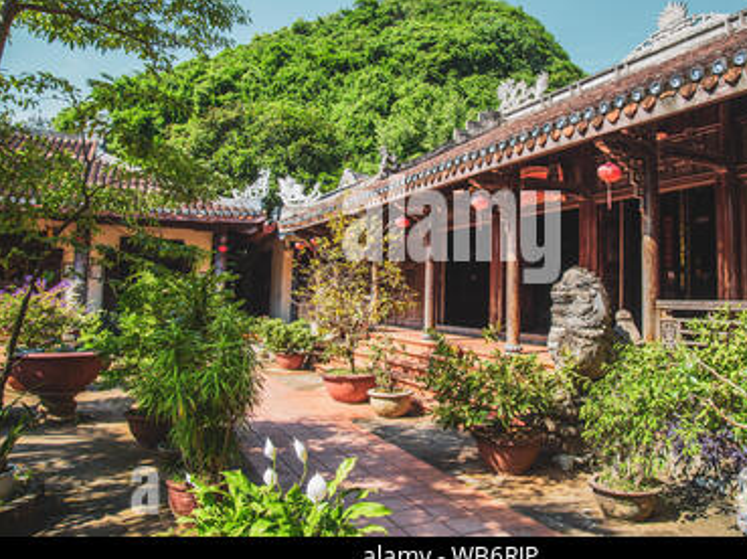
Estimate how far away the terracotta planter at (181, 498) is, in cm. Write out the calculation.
Edges: (179, 480), (179, 517)
True span ≈ 23.2 cm
Apparent span = 517 − 480 = 37 px
Focal length ≈ 550 px
Distance from the camera = focal length × true span / apparent span = 550 × 23.2 / 37 = 344.9 cm
